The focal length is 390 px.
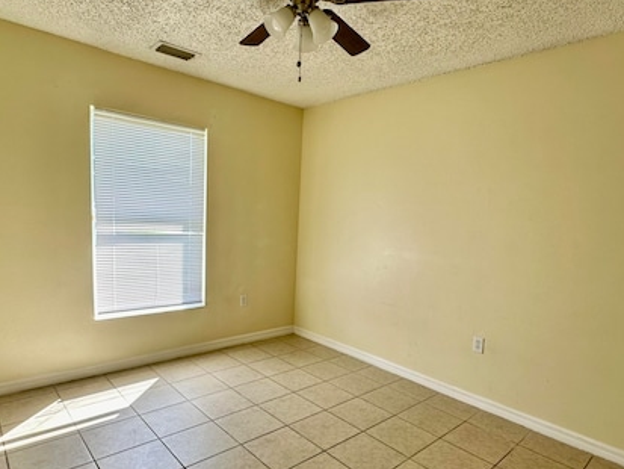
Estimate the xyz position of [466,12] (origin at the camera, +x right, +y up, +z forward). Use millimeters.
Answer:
(845, 1197, 2244)

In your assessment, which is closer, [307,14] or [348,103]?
[307,14]

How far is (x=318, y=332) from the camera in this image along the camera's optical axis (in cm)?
416

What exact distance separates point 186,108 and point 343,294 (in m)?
2.24

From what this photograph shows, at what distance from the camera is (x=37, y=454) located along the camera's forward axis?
201 centimetres

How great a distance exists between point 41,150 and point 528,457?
12.2ft

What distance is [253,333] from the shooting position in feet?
13.4

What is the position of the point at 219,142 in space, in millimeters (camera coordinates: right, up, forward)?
(-861, 828, 3703)

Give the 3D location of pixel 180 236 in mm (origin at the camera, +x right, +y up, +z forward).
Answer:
(-1190, -41, 3508)

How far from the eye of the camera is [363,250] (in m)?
3.67

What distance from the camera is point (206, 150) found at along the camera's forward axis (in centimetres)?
362

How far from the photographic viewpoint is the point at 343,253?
3862 mm

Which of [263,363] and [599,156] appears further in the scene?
[263,363]

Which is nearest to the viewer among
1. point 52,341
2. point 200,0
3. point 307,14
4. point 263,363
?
point 307,14

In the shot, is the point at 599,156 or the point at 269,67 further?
the point at 269,67

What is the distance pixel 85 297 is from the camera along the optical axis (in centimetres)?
296

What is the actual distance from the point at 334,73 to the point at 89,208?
217 cm

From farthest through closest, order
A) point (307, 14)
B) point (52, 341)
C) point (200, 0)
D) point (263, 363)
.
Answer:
point (263, 363) > point (52, 341) > point (200, 0) > point (307, 14)

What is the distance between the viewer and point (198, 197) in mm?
3597

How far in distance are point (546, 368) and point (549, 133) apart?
1519mm

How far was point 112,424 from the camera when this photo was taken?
235 centimetres

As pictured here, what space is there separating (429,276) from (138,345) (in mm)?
2541

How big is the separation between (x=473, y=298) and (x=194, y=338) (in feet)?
8.24
